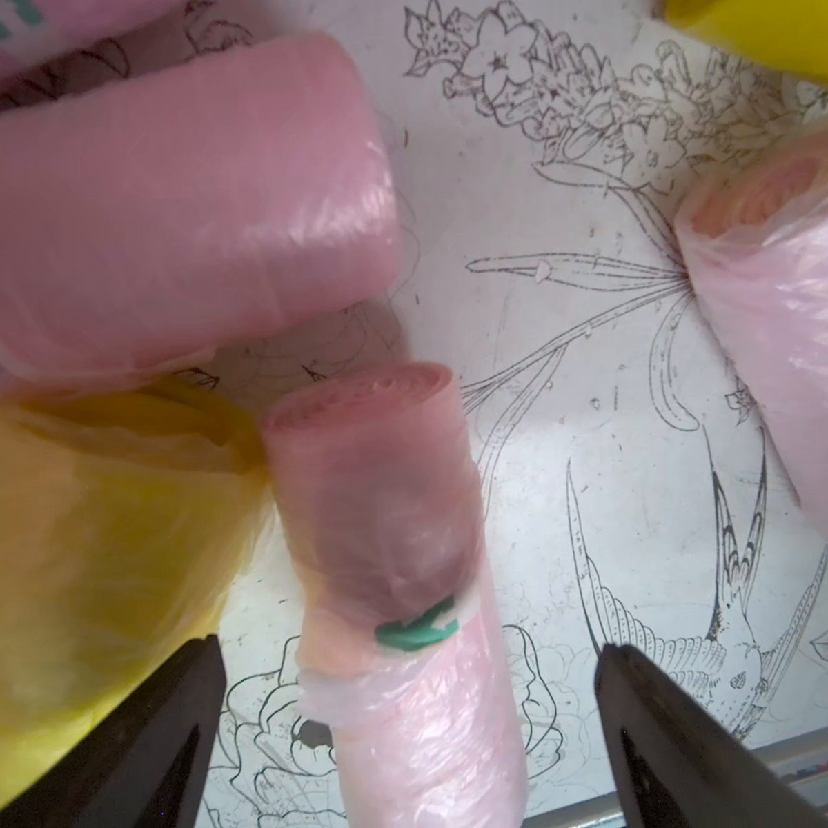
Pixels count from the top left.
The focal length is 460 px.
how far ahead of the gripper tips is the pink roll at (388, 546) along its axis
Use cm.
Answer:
The pink roll at (388, 546): 1.6 cm.
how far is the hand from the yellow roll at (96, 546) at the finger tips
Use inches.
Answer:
2.6 in.
